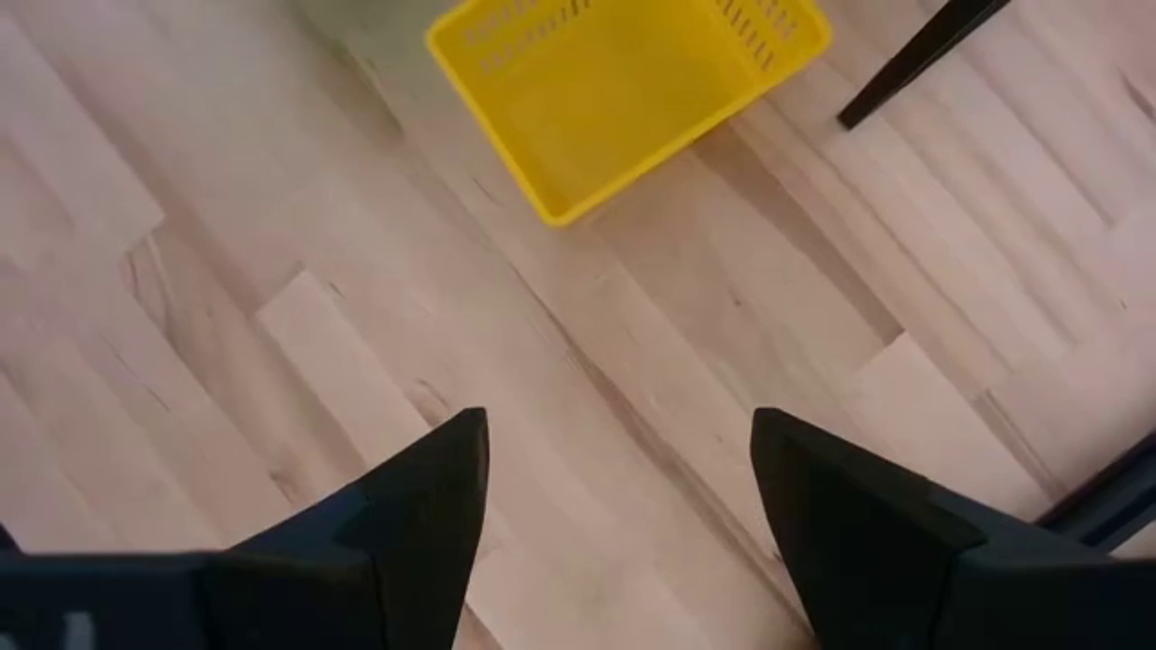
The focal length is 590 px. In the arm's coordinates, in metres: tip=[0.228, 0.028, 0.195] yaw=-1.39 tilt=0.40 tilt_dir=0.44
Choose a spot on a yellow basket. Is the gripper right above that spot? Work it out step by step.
Yellow basket: at (596, 80)
Where the gripper would land: (635, 376)
Gap right in the image ≈ -0.020 m
Gap up in the image ≈ 0.162 m
Image right, in the arm's axes = (cos(yaw), sin(yaw)) = (cos(-1.39), sin(-1.39)) = (0.180, -0.984)
Image up, in the arm's axes = (-sin(yaw), cos(yaw)) = (0.984, 0.180)
Move = gap right * image right + gap up * image up = -0.020 * (0.180, -0.984) + 0.162 * (0.984, 0.180) = (0.156, 0.049) m
Target = tip + move = (0.228, 0.028) + (0.156, 0.049) = (0.384, 0.077) m
Length of the move = sqrt(0.156^2 + 0.049^2) = 0.164 m
Lined up (within 0.02 m)? 0.164 >= 0.02, so no
